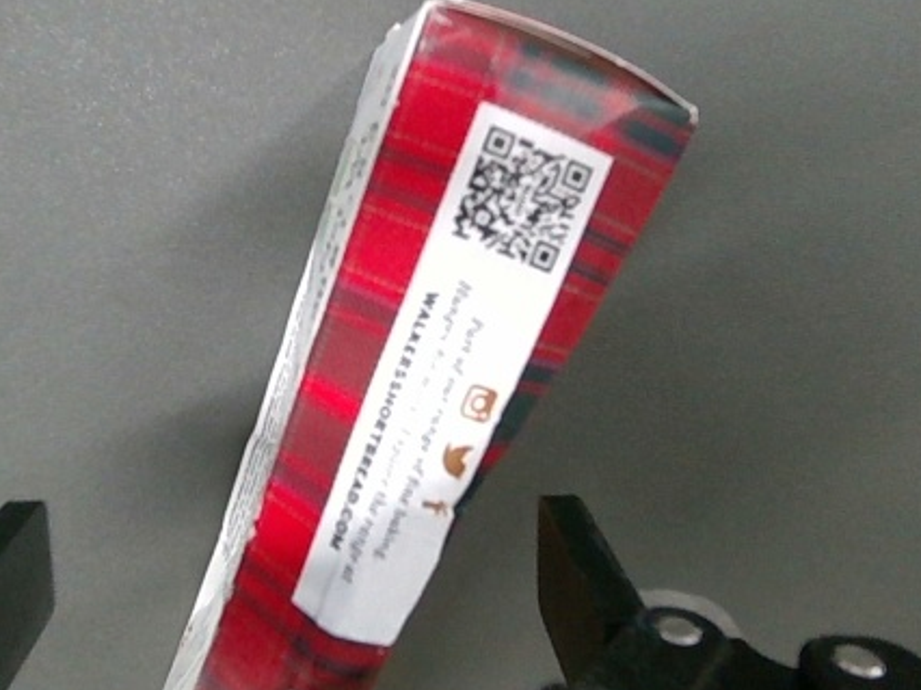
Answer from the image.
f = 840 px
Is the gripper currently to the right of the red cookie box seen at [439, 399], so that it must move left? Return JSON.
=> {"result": false}
